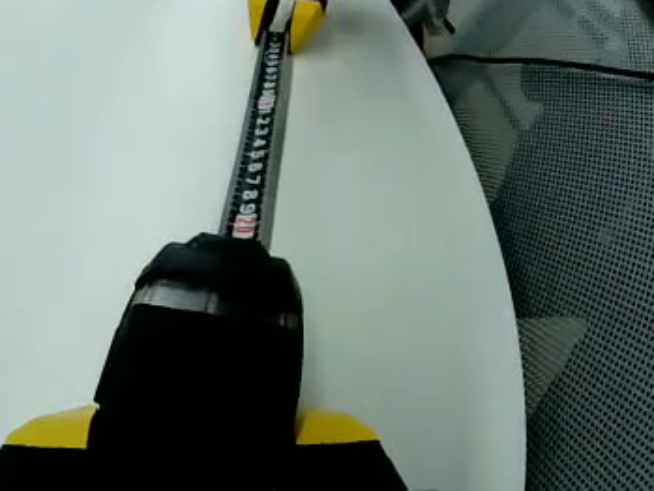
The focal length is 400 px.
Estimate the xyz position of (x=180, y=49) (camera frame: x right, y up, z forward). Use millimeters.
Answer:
(-110, 158, 275)

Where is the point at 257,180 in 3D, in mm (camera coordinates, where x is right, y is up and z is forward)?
(-37, 35, 212)

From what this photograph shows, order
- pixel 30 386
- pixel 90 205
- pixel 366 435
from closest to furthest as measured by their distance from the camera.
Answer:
pixel 366 435 → pixel 30 386 → pixel 90 205

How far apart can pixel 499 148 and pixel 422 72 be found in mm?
96

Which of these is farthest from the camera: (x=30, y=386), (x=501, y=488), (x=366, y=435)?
(x=501, y=488)

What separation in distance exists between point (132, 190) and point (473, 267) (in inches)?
7.57

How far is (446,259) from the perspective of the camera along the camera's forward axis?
21.4 cm

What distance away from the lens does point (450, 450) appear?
0.157m

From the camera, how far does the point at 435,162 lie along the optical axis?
0.257m

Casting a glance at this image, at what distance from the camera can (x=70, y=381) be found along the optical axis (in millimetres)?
132

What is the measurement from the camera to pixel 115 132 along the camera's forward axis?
8.30 inches

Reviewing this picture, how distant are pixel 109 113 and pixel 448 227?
224 millimetres

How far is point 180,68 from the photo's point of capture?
260mm

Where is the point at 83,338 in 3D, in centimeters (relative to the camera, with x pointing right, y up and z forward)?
(-10.0, -4.2, 14.3)

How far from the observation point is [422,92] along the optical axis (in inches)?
12.03

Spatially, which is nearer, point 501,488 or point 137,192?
point 501,488

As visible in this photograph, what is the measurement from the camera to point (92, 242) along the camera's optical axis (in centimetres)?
16.8

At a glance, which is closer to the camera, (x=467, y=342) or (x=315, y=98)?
(x=467, y=342)

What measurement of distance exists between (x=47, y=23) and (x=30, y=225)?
27.0cm

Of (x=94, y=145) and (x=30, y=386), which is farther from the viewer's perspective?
(x=94, y=145)

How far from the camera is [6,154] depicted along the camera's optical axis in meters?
0.182

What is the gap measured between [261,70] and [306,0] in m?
0.091

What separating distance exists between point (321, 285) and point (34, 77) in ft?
0.875
